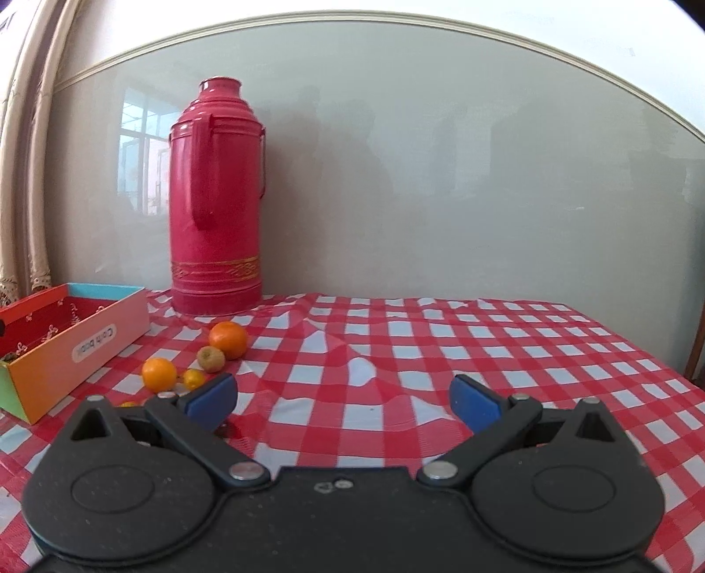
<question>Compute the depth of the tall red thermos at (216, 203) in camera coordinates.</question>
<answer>15 inches.</answer>
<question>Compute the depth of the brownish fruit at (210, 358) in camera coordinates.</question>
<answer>11 inches.</answer>
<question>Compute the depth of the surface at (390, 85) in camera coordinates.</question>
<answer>19 inches.</answer>
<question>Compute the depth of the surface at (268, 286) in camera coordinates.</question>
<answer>22 inches.</answer>
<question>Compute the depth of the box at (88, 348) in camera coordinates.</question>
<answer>10 inches.</answer>
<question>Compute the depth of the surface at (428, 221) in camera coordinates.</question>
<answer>21 inches.</answer>
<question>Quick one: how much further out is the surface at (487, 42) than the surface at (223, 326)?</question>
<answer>5 inches.</answer>
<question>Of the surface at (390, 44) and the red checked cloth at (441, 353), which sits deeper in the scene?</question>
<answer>The surface at (390, 44).</answer>
